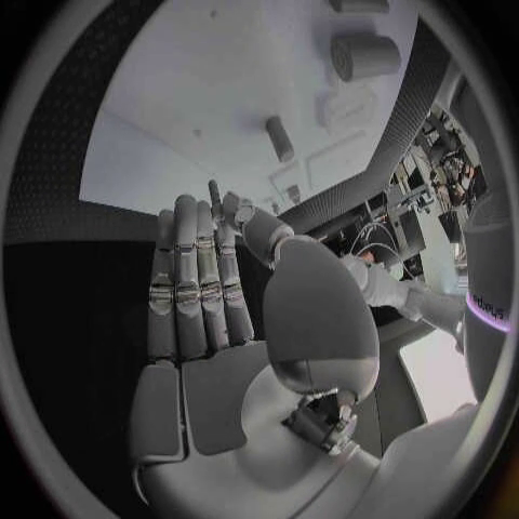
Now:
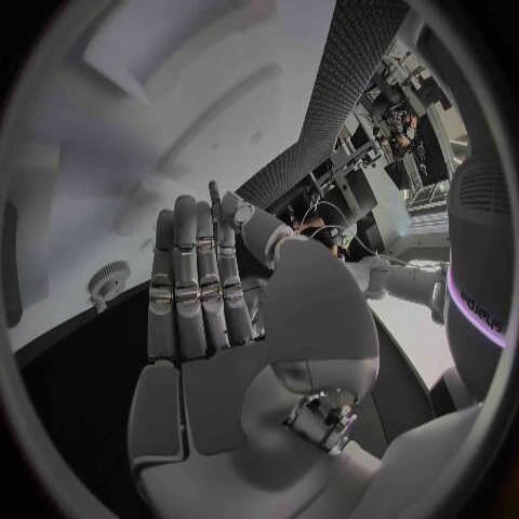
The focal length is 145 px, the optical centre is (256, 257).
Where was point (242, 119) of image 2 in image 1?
[344, 148]
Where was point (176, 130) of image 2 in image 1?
[322, 143]
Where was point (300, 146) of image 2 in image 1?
[362, 175]
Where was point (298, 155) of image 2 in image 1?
[363, 179]
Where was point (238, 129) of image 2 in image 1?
[341, 152]
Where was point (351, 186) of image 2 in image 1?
[403, 225]
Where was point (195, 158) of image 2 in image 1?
[320, 159]
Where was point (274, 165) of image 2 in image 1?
[346, 182]
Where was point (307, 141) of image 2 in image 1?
[369, 170]
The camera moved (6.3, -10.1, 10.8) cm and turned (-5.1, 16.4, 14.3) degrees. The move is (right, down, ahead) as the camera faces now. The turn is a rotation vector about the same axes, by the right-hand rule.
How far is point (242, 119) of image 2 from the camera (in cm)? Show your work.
Same point in image 1: (344, 148)
Lens distortion: too large to triangulate
Depth ≈ 10.5 cm
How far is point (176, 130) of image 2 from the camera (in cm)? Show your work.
Same point in image 1: (322, 143)
Lens distortion: too large to triangulate
Depth ≈ 7.5 cm
